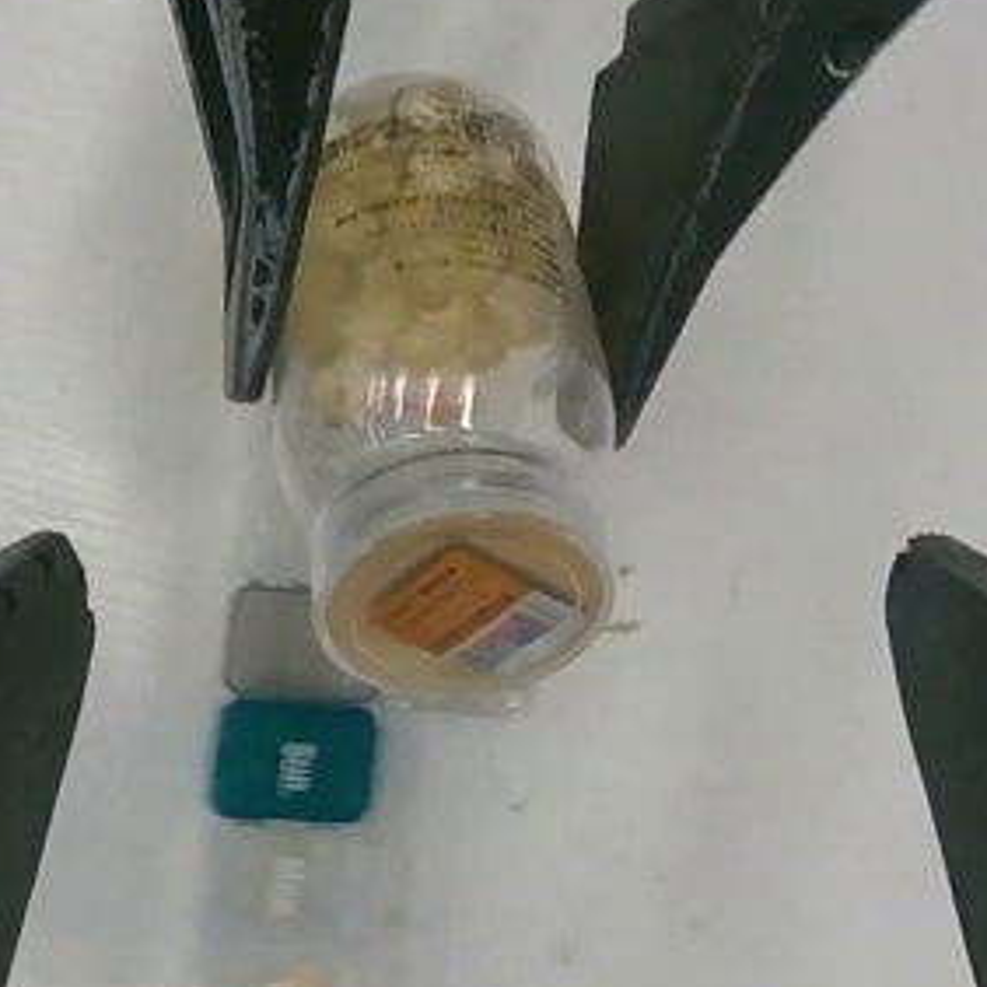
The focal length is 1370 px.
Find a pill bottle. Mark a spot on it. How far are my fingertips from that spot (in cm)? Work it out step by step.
Where the fingertips would meet: pixel (492, 567), depth ~ 14.9 cm
Pill bottle: pixel (442, 386), depth ~ 17.9 cm
Ahead = object depth - fingertip depth = 17.9 - 14.9 = 3.0 cm
Right of the fingertips ~ -0.7 cm
Down from the fingertips ~ -2.0 cm
Distance = sqrt(ahead**2 + right**2 + down**2) = sqrt(3.0**2 + (-0.7)**2 + (-2.0)**2) = 3.7 cm
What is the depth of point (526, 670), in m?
0.185
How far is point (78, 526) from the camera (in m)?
0.343
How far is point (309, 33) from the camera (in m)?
0.170
